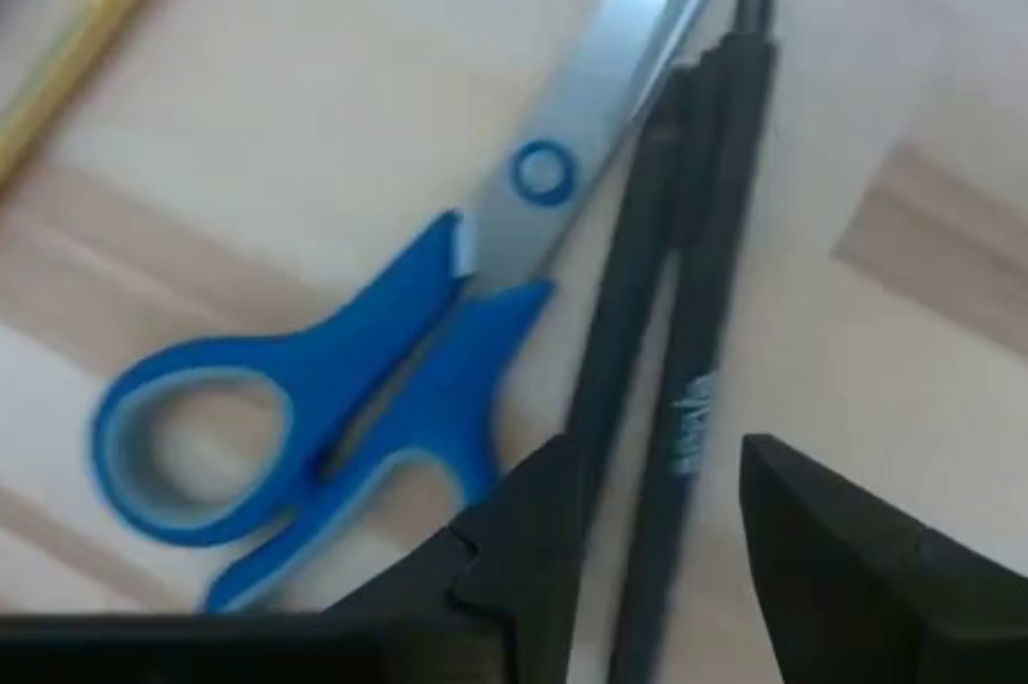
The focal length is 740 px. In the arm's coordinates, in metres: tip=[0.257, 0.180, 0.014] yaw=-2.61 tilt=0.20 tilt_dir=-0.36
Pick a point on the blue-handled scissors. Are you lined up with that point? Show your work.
Blue-handled scissors: pixel (330, 414)
Spot straight below the gripper: (667, 413)
Error right in the image ≈ -0.063 m
Error up in the image ≈ -0.002 m
Image right, in the arm's axes = (cos(yaw), sin(yaw)) = (cos(-2.61), sin(-2.61)) = (-0.862, -0.507)
Image up, in the arm's axes = (-sin(yaw), cos(yaw)) = (0.507, -0.862)
Move = error right × image right + error up × image up = -0.063 × (-0.862, -0.507) + (-0.002) × (0.507, -0.862) = (0.053, 0.034) m
Target = tip + move = (0.257, 0.180) + (0.053, 0.034) = (0.310, 0.214) m
Distance to move = √(0.053² + 0.034²) = 0.063 m
Lined up (within 0.02 m)? 0.063 ≥ 0.02, so no
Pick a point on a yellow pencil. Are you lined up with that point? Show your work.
Yellow pencil: pixel (21, 107)
Spot straight below the gripper: (667, 413)
Error right in the image ≈ -0.128 m
Error up in the image ≈ 0.054 m
Image right, in the arm's axes = (cos(yaw), sin(yaw)) = (cos(-2.61), sin(-2.61)) = (-0.862, -0.507)
Image up, in the arm's axes = (-sin(yaw), cos(yaw)) = (0.507, -0.862)
Move = error right × image right + error up × image up = -0.128 × (-0.862, -0.507) + 0.054 × (0.507, -0.862) = (0.138, 0.018) m
Target = tip + move = (0.257, 0.180) + (0.138, 0.018) = (0.395, 0.198) m
Distance to move = √(0.138² + 0.018²) = 0.139 m
Lined up (within 0.02 m)? 0.139 ≥ 0.02, so no
